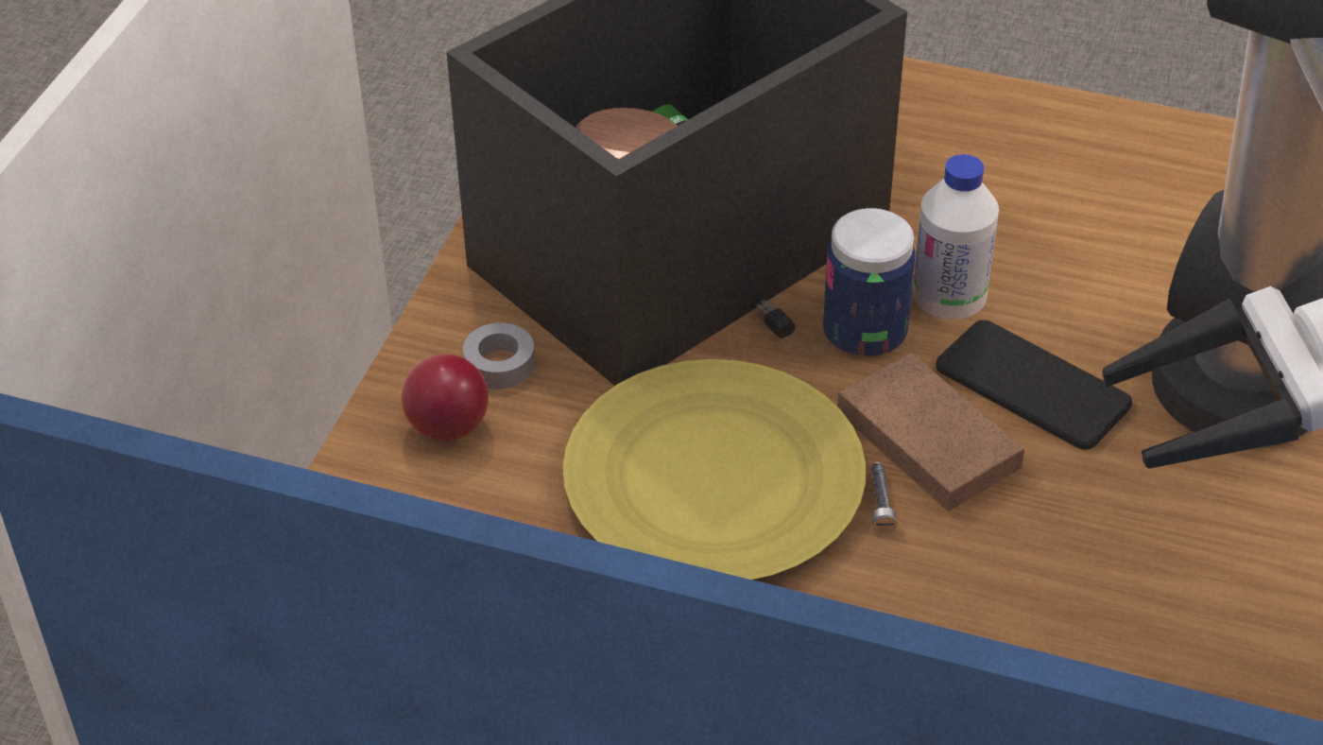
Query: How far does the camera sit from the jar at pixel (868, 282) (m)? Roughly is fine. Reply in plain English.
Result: It's roughly 1.6 m from the lens.
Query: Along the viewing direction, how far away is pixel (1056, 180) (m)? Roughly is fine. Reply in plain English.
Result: The camera is 1.9 m from pixel (1056, 180).
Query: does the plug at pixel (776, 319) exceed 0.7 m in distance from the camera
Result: Yep
